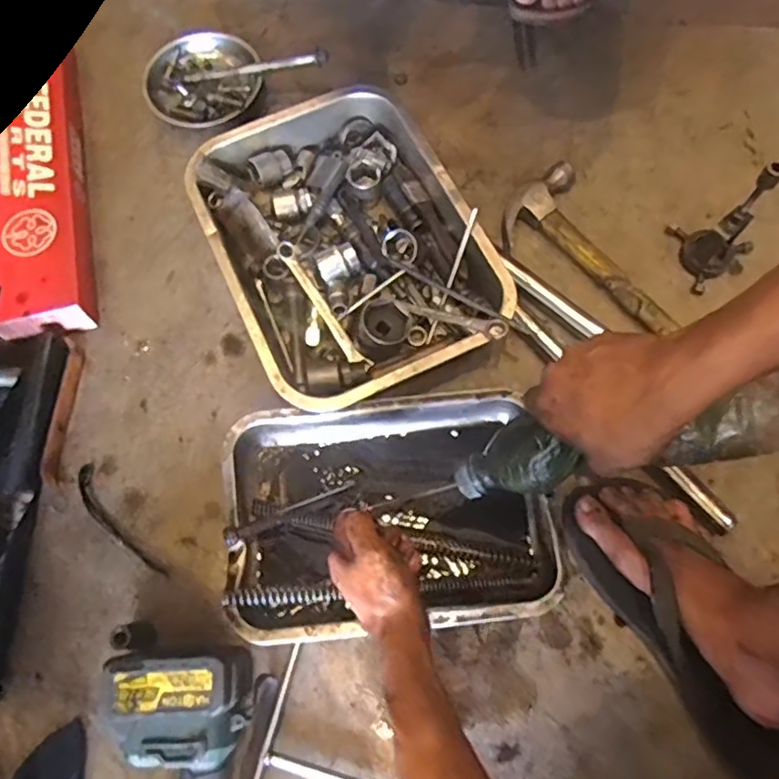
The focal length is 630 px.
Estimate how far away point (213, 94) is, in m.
0.78
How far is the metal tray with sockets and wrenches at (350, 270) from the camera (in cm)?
68.6
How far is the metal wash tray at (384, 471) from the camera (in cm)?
59.3
